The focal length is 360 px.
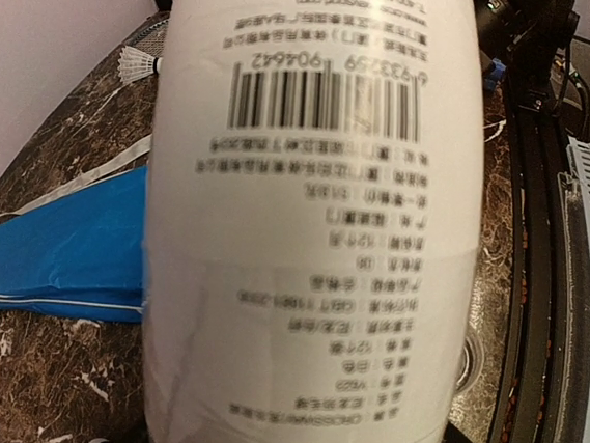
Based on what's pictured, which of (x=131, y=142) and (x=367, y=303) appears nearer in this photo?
(x=367, y=303)

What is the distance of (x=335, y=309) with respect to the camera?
4.8 centimetres

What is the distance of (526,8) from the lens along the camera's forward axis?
0.19m

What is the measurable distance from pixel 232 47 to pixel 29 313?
15.51 inches

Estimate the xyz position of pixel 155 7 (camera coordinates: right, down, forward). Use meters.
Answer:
(-0.342, -0.533, 0.728)

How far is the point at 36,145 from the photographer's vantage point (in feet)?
1.52

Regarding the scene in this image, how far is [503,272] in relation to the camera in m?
0.27

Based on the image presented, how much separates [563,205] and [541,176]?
1.63 inches

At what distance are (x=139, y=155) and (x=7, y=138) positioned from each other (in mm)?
317

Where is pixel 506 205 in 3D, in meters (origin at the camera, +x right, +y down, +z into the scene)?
(0.207, -0.016, 0.307)

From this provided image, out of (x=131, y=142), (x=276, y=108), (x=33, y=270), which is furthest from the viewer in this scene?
(x=131, y=142)

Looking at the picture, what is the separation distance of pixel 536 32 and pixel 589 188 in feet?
0.66

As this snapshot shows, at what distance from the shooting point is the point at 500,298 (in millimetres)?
260

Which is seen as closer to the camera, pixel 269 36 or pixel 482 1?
pixel 269 36

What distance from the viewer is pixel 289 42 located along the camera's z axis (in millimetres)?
48

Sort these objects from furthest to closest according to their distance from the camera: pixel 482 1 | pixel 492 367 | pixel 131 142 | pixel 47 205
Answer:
pixel 131 142 → pixel 47 205 → pixel 492 367 → pixel 482 1

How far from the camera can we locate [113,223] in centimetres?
31.1

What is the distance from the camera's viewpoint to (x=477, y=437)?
0.233 ft

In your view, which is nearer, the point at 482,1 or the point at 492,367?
the point at 482,1

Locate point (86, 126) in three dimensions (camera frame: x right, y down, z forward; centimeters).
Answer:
(-31.5, -14.6, 46.4)

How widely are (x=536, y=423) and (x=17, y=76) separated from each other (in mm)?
822

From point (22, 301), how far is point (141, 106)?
317mm

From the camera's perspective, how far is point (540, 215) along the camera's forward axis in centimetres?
29.7
